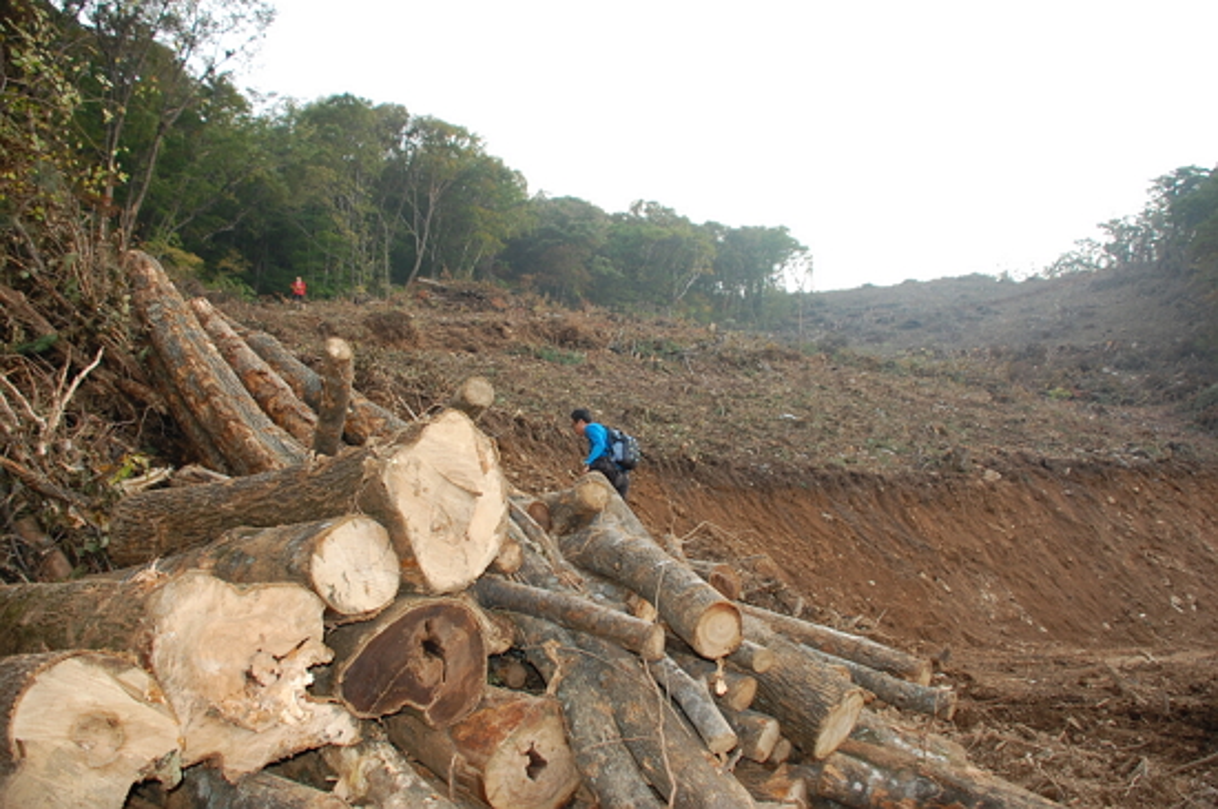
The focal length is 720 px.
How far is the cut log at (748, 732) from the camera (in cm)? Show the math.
Edge pixels: (723, 709), (772, 756)
Physical size ≈ 29.5 cm
Size in the image = √((772 - 723)² + (756 - 709)²) = 68 px
Depth = focal length · physical size / size in the image = 720 · 29.5 / 68 = 312.4 cm
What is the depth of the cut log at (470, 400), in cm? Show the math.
Edge pixels: (485, 377), (465, 414)
Physical size ≈ 19.8 cm
Size in the image = √((485 - 465)² + (414 - 377)²) = 42 px
Depth = focal length · physical size / size in the image = 720 · 19.8 / 42 = 339.4 cm
